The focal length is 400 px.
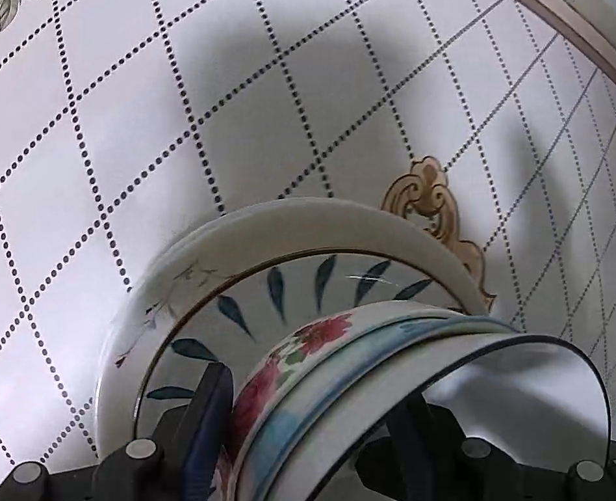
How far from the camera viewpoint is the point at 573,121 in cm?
27.9

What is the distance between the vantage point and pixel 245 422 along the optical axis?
0.10 meters

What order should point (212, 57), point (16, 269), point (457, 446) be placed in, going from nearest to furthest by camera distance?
point (457, 446) < point (16, 269) < point (212, 57)

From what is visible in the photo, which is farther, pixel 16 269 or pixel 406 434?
pixel 16 269

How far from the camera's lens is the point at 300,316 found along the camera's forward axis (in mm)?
167

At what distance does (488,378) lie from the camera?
122mm

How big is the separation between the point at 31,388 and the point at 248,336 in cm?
12.6

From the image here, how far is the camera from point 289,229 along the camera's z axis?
159 millimetres

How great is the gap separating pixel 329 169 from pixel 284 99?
0.04m

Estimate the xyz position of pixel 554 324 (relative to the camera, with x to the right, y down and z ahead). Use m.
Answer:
(0.196, 0.056, 0.270)

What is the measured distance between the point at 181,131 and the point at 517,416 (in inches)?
7.66

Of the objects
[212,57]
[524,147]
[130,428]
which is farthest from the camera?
[524,147]

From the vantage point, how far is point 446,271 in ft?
0.59

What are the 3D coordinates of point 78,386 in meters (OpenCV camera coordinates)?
(-0.118, 0.069, 0.172)

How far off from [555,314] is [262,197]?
0.24m

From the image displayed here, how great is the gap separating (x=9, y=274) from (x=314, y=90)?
0.19 meters

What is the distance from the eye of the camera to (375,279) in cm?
17.3

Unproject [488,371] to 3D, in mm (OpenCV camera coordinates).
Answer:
(61, 40, 121)

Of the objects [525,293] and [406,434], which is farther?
[525,293]

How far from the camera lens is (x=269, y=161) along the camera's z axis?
201 millimetres

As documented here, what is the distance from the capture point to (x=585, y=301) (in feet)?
0.93

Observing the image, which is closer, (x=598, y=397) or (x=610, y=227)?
(x=598, y=397)

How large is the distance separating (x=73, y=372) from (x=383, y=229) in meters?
0.17
